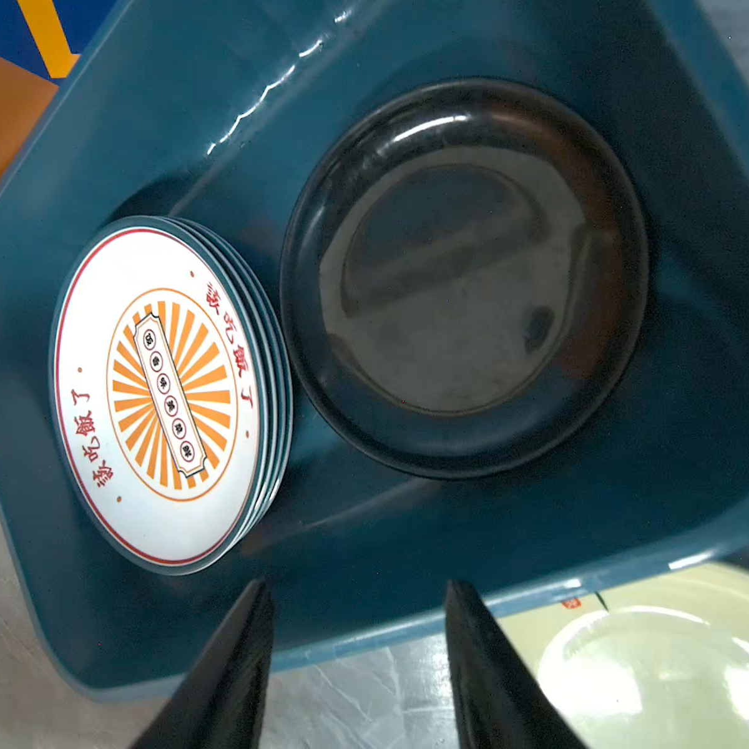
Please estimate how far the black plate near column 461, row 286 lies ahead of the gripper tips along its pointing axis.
10.3 centimeters along the approach axis.
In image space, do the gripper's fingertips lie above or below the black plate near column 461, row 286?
The gripper's fingertips appear below the black plate near column 461, row 286 in the picture.
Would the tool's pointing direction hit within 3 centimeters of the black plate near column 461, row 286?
nope
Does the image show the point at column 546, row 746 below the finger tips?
Yep.
